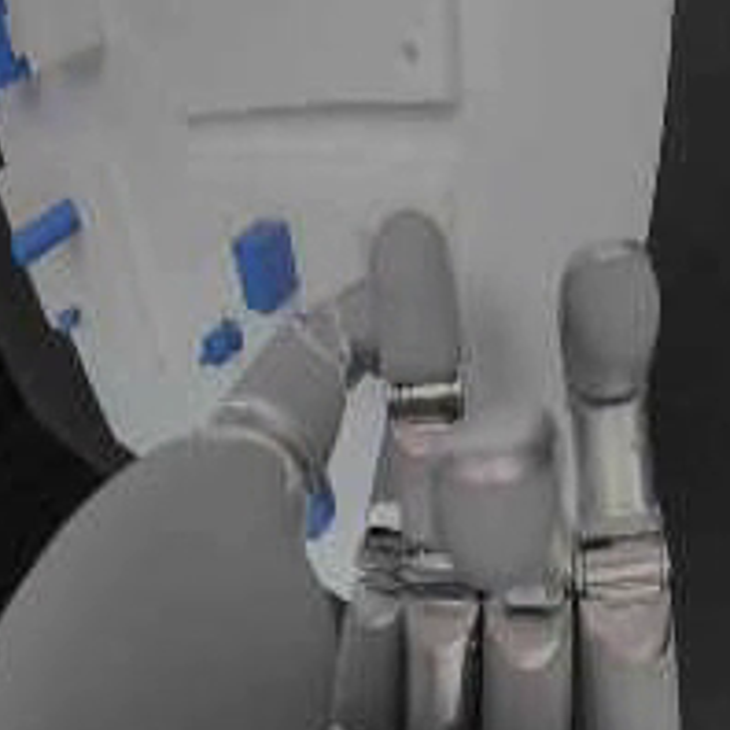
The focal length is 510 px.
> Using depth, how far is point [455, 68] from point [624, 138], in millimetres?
42 millimetres
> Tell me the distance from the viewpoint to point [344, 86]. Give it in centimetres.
13.0 centimetres
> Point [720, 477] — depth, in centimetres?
13.2 centimetres
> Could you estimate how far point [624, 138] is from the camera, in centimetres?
10.5 centimetres
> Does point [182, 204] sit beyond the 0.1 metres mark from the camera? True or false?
True
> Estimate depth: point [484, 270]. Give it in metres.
0.141 metres
